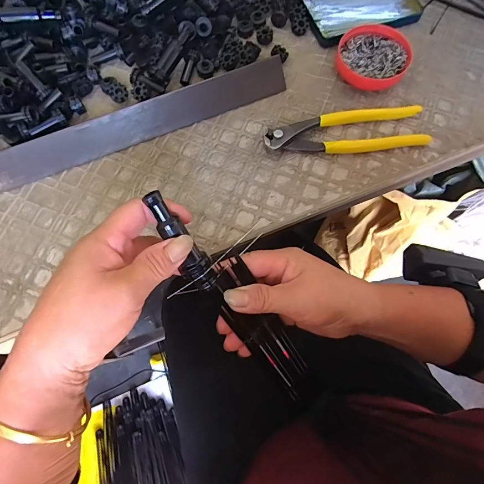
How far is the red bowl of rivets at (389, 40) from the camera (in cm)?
35.4
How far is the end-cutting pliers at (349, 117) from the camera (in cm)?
33.2
